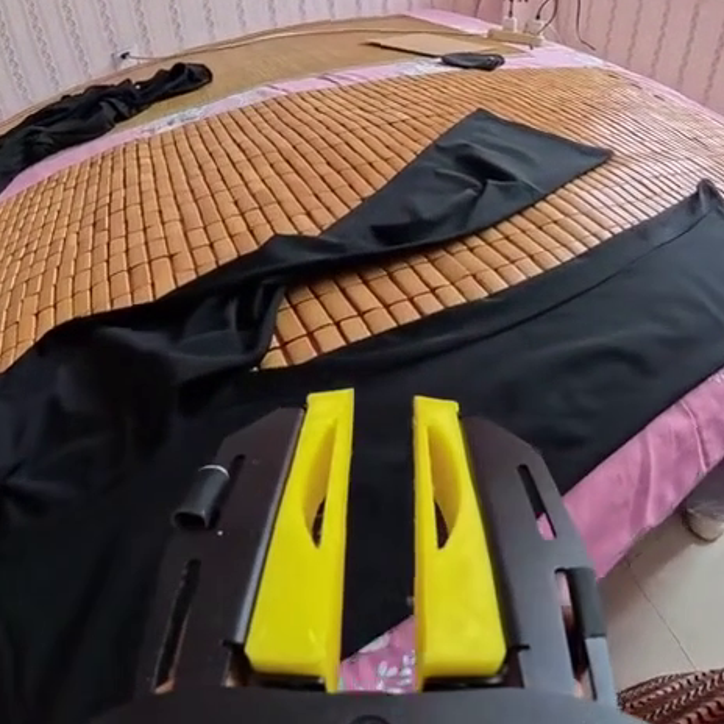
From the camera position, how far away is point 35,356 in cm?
40.3

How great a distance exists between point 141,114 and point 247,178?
66.3 cm

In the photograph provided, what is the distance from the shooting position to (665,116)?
2.749ft

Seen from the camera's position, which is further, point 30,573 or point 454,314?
point 454,314

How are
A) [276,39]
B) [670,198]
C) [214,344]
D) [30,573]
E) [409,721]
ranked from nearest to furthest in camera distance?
[409,721] < [30,573] < [214,344] < [670,198] < [276,39]

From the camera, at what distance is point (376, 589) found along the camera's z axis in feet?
0.861

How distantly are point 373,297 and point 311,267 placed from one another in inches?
2.84

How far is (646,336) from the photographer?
0.374 metres

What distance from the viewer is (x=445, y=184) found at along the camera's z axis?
1.890 ft

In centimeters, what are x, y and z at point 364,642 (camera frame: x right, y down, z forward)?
(-0.1, 17.6, 24.2)

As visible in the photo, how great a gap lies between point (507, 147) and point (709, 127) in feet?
2.388

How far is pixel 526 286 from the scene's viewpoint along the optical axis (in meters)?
0.425

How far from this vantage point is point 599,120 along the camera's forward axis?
2.521 ft

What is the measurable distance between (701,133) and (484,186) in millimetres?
750

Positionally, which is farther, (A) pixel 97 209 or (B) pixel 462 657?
(A) pixel 97 209

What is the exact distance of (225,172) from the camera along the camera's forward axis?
658 mm

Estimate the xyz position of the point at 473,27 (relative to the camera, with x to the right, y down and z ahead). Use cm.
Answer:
(44.0, -140.9, 149.9)

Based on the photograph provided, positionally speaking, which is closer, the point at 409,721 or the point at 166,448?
the point at 409,721

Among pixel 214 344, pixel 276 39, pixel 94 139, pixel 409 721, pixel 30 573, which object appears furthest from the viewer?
pixel 276 39

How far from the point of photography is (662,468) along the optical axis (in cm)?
30.9

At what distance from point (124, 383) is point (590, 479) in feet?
1.310

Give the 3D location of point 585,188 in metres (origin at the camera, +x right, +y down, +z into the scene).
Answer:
(0.323, -0.259, 0.565)

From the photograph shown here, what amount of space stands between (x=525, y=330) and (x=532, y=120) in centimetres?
60.0
